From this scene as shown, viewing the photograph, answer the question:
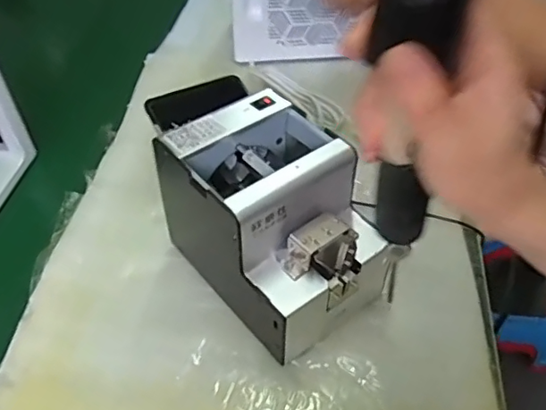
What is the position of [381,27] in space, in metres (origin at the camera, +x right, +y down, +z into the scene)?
(0.050, -0.083, 0.258)

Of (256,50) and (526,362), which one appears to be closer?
(256,50)

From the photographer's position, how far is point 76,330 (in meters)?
0.497

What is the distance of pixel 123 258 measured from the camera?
1.833 ft

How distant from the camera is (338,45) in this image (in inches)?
31.57

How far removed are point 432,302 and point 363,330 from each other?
0.071 meters

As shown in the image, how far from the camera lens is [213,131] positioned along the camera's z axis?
0.472 meters

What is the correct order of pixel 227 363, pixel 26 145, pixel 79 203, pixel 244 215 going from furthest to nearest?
pixel 26 145, pixel 79 203, pixel 227 363, pixel 244 215

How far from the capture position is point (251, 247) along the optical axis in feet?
1.494

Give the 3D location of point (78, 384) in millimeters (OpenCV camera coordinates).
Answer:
(-162, 149, 455)

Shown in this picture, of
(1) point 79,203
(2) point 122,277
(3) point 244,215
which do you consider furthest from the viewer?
(1) point 79,203

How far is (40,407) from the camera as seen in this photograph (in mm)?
441

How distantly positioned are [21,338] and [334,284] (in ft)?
0.933

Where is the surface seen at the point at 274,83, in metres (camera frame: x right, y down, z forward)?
(0.002, -0.162, 0.738)

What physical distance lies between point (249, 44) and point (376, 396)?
531mm

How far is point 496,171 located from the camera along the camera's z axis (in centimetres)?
26.9

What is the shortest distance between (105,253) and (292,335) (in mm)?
210

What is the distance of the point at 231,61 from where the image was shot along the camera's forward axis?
0.816 metres

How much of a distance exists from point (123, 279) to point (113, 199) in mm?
111

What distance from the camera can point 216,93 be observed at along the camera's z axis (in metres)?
0.667

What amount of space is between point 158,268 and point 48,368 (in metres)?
0.136

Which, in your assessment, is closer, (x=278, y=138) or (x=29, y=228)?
(x=278, y=138)

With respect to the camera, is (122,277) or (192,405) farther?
(122,277)
